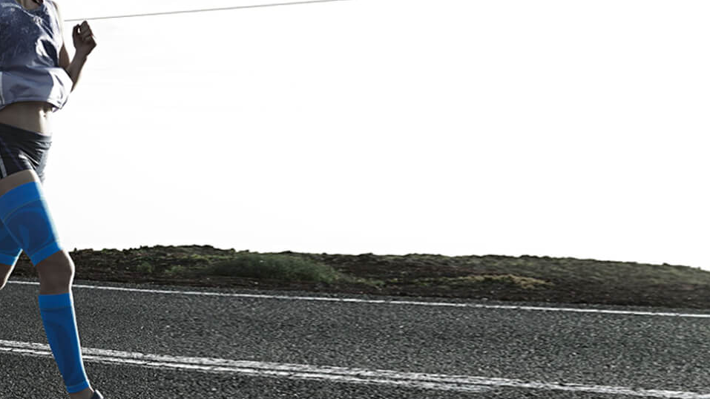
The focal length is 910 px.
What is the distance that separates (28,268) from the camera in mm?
9088

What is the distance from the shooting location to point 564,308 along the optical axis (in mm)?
6777

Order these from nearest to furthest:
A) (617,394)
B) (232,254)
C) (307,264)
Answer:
(617,394) → (307,264) → (232,254)

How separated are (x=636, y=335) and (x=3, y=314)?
410 cm

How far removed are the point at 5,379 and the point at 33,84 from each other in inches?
61.2

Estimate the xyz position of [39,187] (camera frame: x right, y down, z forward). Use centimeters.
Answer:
(-126, -5, 356)

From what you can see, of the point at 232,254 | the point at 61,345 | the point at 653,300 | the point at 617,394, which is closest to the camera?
the point at 61,345

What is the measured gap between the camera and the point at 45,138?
146 inches

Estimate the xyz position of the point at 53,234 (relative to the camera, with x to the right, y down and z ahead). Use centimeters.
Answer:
(-119, 14, 352)

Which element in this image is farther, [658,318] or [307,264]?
[307,264]

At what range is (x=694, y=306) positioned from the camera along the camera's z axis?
706 centimetres

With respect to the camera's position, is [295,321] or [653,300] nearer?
[295,321]

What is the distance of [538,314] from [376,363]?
79.1 inches

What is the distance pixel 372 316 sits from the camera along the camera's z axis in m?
6.28

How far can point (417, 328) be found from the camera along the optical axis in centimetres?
586

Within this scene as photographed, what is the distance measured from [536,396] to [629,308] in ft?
9.60

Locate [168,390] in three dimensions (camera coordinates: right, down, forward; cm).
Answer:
(-86, 88, 419)

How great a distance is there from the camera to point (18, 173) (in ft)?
11.6

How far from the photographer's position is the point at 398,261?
10.5 m

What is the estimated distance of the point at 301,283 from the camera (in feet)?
27.5

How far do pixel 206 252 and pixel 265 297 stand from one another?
3.91 meters

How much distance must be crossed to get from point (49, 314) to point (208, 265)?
6209 millimetres

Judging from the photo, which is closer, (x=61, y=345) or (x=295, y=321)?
(x=61, y=345)
